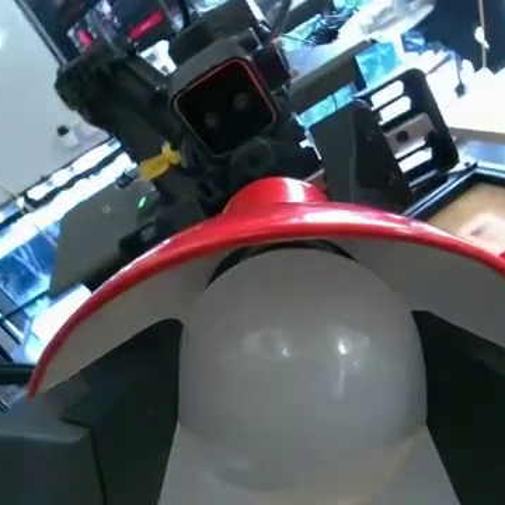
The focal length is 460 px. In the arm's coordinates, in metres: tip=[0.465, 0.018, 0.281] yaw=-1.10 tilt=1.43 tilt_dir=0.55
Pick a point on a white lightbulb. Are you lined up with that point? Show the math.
White lightbulb: at (305, 351)
Where the gripper would land, going straight down: (299, 331)
Offset right in the image ≈ 0.005 m
Offset up in the image ≈ -0.023 m
Image right, in the arm's axes = (cos(yaw), sin(yaw)) = (cos(-1.10), sin(-1.10)) = (0.454, -0.891)
Image up, in the arm's axes = (-sin(yaw), cos(yaw)) = (0.891, 0.454)
Move = offset right · image right + offset up · image up = 0.005 · (0.454, -0.891) + (-0.023) · (0.891, 0.454) = (-0.018, -0.015) m
Goal = tip + move = (0.465, 0.018) + (-0.018, -0.015) = (0.447, 0.003) m
Distance to move = √((-0.018)² + (-0.015)²) = 0.023 m
Lined up (within 0.02 m)? 0.023 ≥ 0.02, so no
